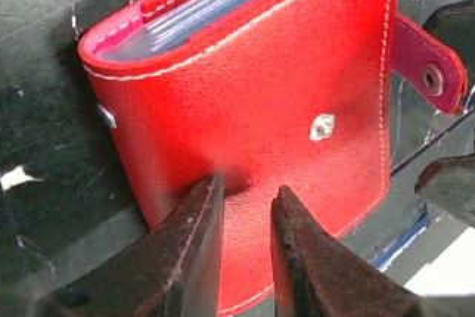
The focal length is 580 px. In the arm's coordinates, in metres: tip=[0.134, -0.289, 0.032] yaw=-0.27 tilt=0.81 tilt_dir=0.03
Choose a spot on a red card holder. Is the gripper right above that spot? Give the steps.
Red card holder: pixel (272, 100)
Spot straight below the gripper: (241, 192)
Gap right in the picture ~ 0.007 m
Gap up in the picture ~ 0.026 m
Picture right, in the arm's axes = (cos(yaw), sin(yaw)) = (cos(-0.27), sin(-0.27)) = (0.964, -0.267)
Picture up, in the arm's axes = (-sin(yaw), cos(yaw)) = (0.267, 0.964)
Move = gap right * picture right + gap up * picture up = 0.007 * (0.964, -0.267) + 0.026 * (0.267, 0.964) = (0.014, 0.023) m
Goal = tip + move = (0.134, -0.289) + (0.014, 0.023) = (0.148, -0.266) m
Distance to move = sqrt(0.014**2 + 0.023**2) = 0.027 m
Lined up (within 0.02 m)? 0.027 >= 0.02, so no
